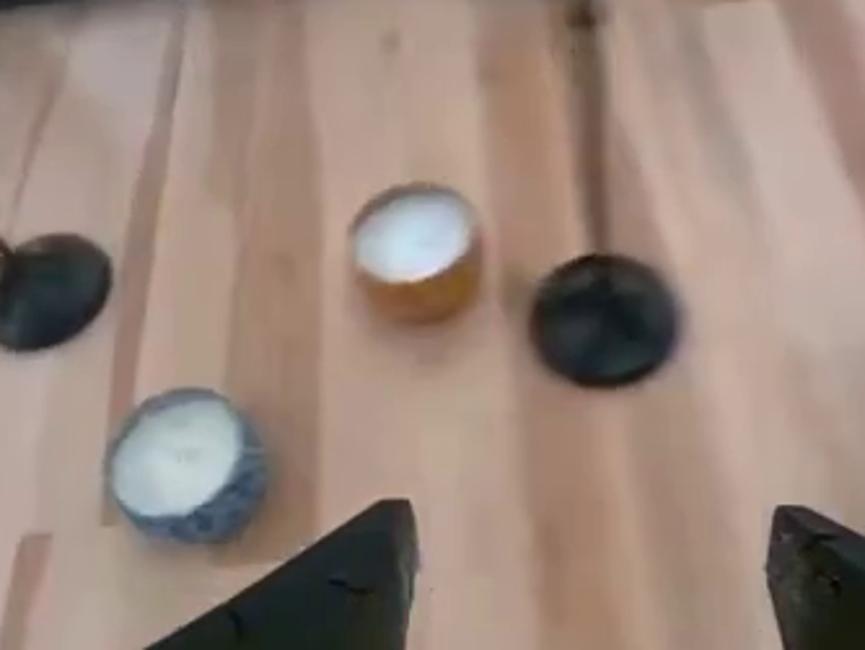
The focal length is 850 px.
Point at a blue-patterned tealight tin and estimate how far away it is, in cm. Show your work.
Location: (187, 470)
Endpoints: (132, 413), (244, 525)
Size in the image = √((244 - 132)² + (525 - 413)²) = 158 px
Actual size ≈ 6.8 cm
Distance from the camera = focal length × actual size / size in the image = 850 × 6.8 / 158 = 36.6 cm
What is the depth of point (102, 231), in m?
0.453
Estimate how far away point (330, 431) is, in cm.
37.8
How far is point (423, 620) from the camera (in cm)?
33.3
